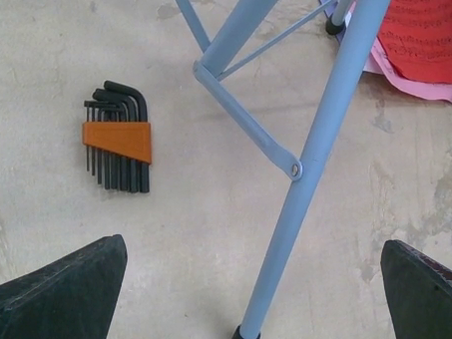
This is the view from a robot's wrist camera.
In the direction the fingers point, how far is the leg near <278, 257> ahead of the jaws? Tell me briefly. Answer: That'd be 0.050 m.
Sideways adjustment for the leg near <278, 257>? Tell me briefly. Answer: Around 0.010 m right.
